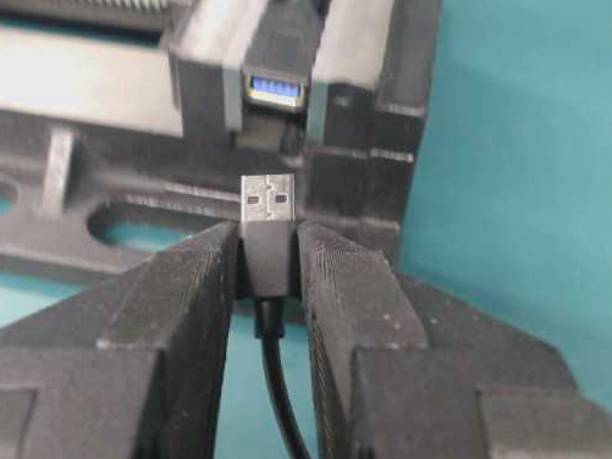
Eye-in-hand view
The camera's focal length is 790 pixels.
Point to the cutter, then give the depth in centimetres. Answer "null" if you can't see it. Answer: null
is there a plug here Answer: Yes.
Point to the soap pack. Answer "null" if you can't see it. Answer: null
